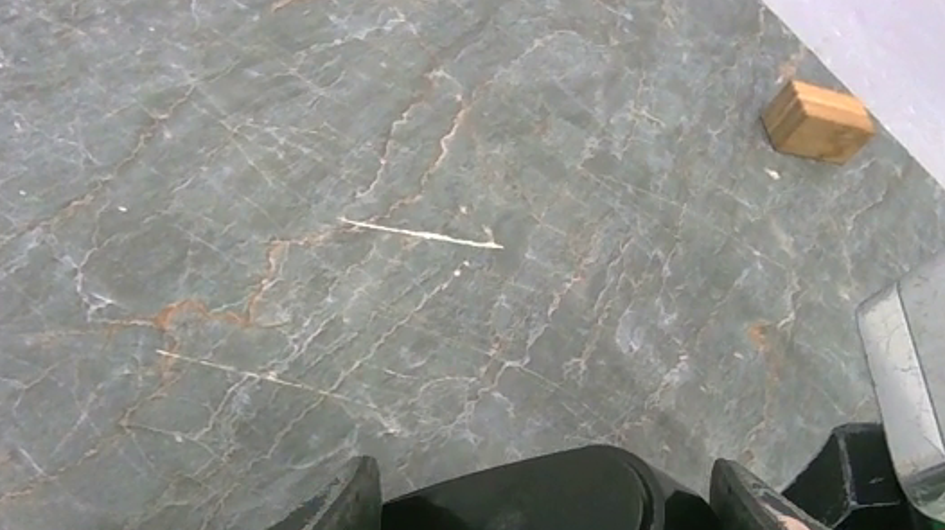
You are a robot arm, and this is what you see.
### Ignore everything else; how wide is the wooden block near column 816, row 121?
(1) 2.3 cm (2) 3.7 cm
2

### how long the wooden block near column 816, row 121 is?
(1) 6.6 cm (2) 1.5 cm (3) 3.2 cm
1

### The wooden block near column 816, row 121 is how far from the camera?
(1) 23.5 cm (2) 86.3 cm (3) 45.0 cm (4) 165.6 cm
3

